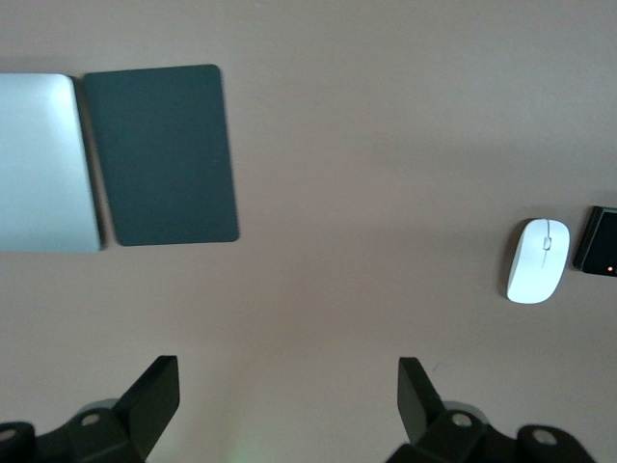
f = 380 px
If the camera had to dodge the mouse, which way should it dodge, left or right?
left
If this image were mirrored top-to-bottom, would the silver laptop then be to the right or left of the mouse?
left
